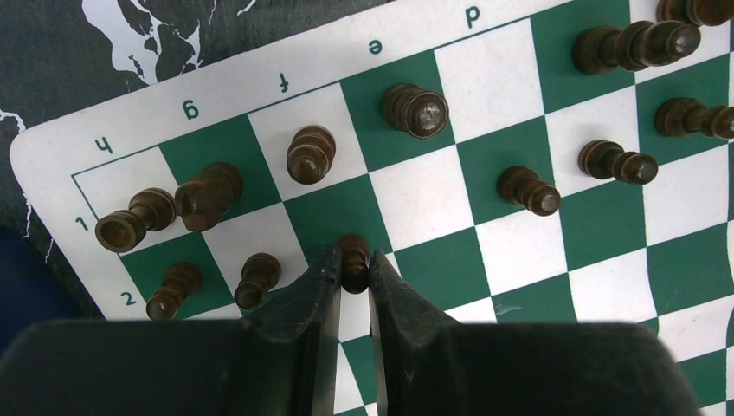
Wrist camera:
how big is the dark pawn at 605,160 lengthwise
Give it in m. Looks like 0.028 meters.
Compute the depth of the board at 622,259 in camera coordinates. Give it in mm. The board at 622,259 sits about 170 millimeters away.
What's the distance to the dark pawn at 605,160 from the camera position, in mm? Around 143 millimeters.
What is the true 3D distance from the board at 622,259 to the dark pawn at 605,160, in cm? The distance is about 5.6 centimeters.
